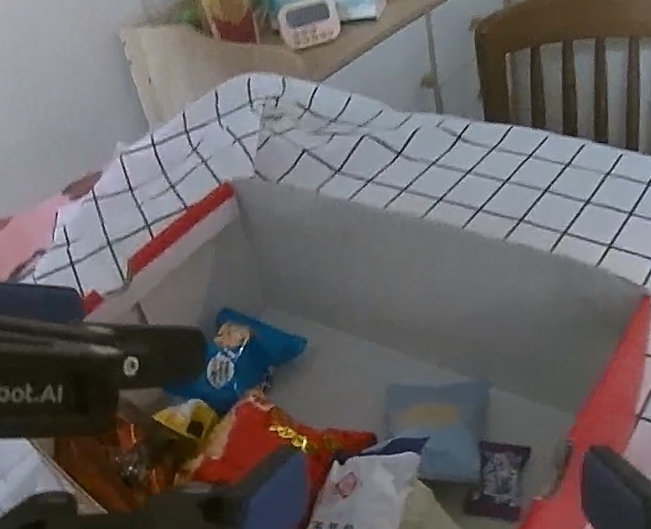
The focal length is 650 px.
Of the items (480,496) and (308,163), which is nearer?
(480,496)

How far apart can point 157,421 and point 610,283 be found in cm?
24.8

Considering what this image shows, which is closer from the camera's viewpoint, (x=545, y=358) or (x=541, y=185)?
(x=545, y=358)

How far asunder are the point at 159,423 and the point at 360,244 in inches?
6.14

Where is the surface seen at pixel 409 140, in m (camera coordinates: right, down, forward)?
(0.079, -0.119, 0.623)

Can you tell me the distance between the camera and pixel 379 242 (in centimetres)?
38.0

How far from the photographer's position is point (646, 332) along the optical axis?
274mm

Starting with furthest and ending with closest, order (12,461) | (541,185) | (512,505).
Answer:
(541,185) → (12,461) → (512,505)

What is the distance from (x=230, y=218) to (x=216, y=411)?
12.7 centimetres

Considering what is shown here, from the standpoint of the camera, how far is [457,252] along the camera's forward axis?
34.4 cm

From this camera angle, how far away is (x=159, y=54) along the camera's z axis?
87.3cm

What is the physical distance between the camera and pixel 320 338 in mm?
448

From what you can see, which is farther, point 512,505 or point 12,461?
point 12,461

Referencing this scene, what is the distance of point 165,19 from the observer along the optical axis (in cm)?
87.2

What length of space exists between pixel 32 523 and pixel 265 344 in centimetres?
33.1

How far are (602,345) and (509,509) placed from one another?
9.7 centimetres

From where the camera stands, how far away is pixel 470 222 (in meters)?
0.517

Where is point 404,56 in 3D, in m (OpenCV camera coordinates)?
(0.107, -0.302, 0.915)

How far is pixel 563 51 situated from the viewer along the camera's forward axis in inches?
36.00

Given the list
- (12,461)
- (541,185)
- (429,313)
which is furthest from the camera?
(541,185)

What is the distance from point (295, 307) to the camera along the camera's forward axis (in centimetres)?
46.6

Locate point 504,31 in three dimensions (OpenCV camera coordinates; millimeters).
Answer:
(245, -338, 876)

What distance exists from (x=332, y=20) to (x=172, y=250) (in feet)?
1.797
